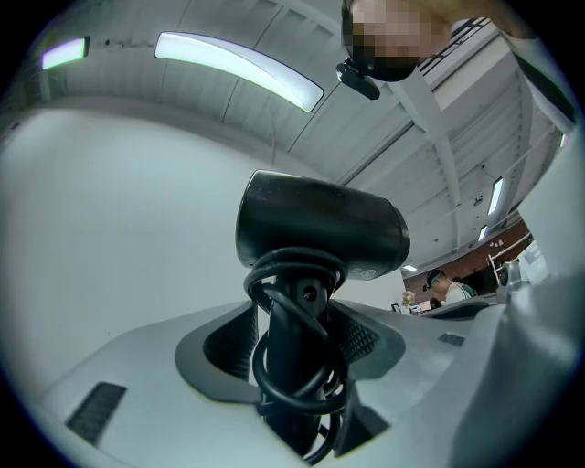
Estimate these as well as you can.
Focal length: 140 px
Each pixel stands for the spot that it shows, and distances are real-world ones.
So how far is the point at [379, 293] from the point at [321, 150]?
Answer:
I'd say 1471 mm.
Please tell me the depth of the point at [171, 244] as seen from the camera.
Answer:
Close to 432 mm.
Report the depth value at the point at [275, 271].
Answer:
It's roughly 90 mm from the lens.
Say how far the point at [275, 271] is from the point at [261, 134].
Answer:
Just about 1413 mm.
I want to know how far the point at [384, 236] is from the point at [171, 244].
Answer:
approx 637 mm
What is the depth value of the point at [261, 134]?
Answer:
1104 mm from the camera.
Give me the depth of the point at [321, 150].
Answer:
About 1238 mm.
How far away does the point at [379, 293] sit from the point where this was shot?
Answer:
Its depth is about 1058 mm.
